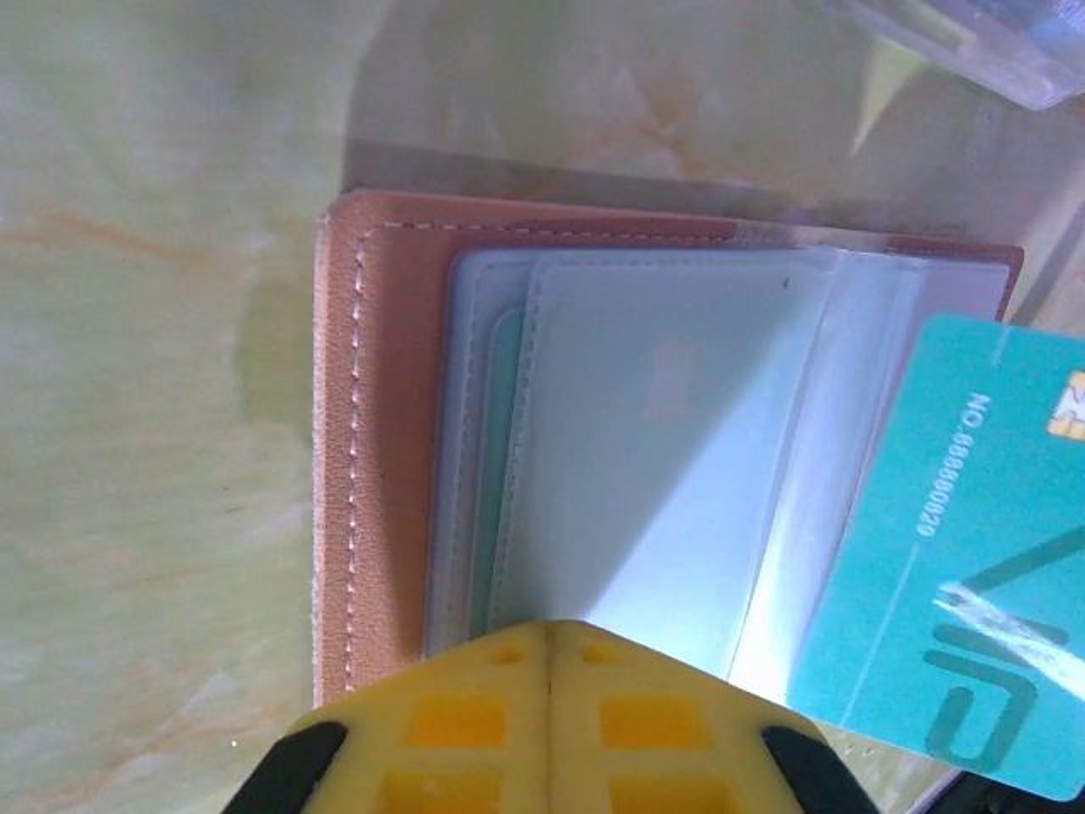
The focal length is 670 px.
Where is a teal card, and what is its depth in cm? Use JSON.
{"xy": [958, 560], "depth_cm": 11.8}
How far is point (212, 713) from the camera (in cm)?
7.8
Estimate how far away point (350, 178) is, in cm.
6.7
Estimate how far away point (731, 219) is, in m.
0.095
